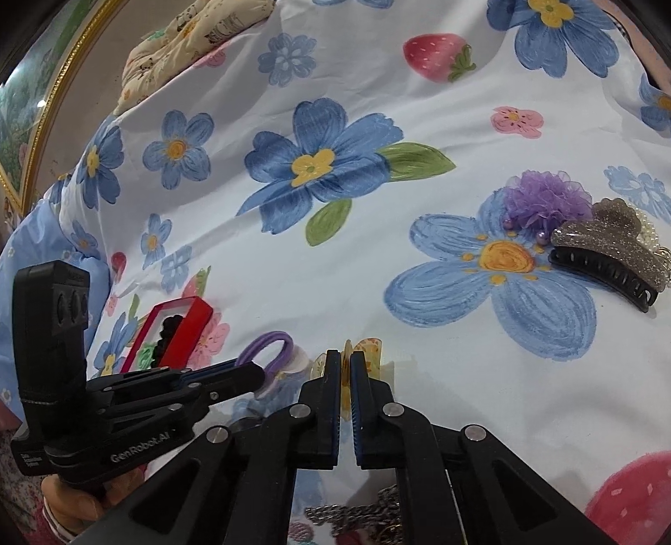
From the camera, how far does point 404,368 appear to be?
146 millimetres

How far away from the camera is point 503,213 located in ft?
0.632

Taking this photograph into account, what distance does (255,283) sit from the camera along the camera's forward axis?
287 mm

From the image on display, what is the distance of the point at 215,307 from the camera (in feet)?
1.008

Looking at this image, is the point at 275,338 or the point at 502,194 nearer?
the point at 275,338

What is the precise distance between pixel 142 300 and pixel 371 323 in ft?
1.807

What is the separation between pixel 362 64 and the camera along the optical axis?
13.47 inches

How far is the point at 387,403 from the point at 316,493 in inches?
3.85

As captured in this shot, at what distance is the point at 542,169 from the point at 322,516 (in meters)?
0.351

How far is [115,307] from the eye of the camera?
0.553 m

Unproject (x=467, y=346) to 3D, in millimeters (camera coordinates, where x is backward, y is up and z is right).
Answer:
(-133, -41, 74)

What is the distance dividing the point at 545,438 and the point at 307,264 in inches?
9.43

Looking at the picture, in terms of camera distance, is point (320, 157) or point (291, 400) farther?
point (320, 157)

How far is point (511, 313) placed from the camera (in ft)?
0.418

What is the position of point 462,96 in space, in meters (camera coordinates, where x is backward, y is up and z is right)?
(-0.306, 0.270, 0.188)

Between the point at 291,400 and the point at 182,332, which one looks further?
the point at 182,332

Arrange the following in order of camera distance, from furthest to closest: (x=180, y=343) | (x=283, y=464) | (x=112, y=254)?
(x=112, y=254) > (x=180, y=343) > (x=283, y=464)

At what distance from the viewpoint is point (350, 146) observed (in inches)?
14.64

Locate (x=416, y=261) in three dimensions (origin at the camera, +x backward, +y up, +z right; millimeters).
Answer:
(-202, 9, 63)

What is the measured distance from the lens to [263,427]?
0.068 metres

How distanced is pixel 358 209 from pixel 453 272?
0.143 m

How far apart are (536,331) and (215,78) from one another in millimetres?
573

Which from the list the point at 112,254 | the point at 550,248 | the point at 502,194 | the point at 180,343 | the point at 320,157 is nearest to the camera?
the point at 550,248
